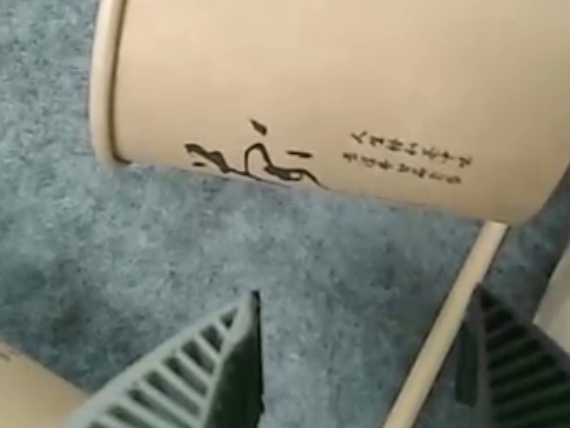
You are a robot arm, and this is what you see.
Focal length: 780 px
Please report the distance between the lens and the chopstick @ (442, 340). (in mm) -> about 180 mm
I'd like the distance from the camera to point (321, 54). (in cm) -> about 13.4 cm
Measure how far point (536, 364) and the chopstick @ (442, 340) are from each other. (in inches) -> about 2.9 in
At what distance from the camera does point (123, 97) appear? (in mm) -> about 140 mm
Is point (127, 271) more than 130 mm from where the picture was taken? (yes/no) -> yes
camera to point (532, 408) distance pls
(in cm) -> about 9.8 cm
